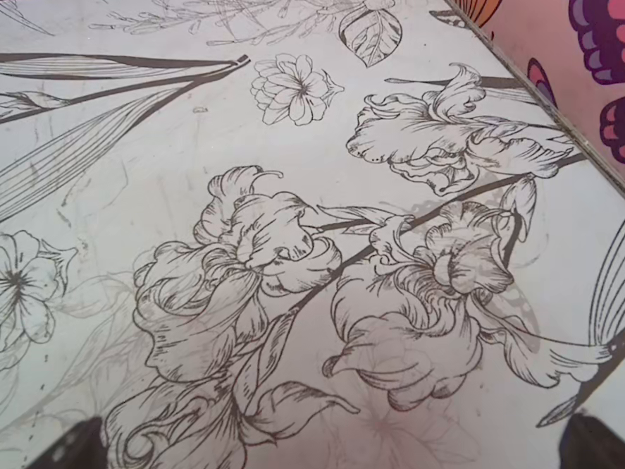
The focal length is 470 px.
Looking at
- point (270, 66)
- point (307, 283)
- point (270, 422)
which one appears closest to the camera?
point (270, 422)

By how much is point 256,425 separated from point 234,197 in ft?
0.338

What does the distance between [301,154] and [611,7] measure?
0.212m

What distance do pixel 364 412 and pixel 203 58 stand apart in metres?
0.228

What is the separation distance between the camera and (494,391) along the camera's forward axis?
0.190 meters

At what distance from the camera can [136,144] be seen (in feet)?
0.868

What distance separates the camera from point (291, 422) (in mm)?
185

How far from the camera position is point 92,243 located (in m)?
0.229

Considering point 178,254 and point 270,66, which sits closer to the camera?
point 178,254

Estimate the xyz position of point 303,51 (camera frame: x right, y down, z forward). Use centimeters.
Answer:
(-0.6, -11.7, 31.2)

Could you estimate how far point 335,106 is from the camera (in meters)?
0.280

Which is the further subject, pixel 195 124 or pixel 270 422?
pixel 195 124

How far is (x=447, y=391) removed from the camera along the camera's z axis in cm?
19.0

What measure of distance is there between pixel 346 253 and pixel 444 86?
0.442 ft

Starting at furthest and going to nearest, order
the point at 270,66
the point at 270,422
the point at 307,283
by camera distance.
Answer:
the point at 270,66
the point at 307,283
the point at 270,422

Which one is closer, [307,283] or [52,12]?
[307,283]

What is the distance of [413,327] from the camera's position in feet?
0.669

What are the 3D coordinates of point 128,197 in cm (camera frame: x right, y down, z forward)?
(-9.3, -1.9, 24.4)

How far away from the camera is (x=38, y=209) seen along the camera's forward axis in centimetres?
24.0

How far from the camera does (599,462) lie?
87 millimetres

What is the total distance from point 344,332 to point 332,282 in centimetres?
2.3

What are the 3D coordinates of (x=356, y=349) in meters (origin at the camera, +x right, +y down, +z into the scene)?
(0.018, 0.042, 0.199)

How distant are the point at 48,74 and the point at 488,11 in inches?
13.32
